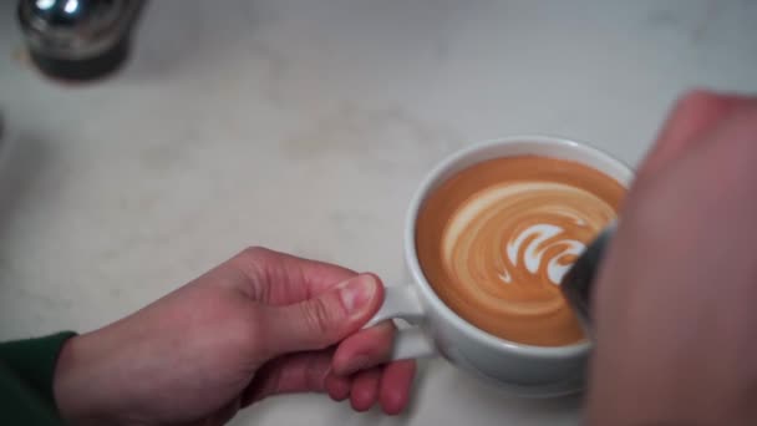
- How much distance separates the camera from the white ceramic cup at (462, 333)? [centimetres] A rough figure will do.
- ~52 cm.
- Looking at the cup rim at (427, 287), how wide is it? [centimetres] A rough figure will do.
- ~10 cm.
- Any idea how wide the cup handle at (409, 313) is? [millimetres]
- ~28 mm.
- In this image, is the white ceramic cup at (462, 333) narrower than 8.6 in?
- Yep.
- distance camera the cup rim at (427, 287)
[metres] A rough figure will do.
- ~0.53 m.
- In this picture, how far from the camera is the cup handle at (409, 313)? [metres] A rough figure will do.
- ~0.54 m.
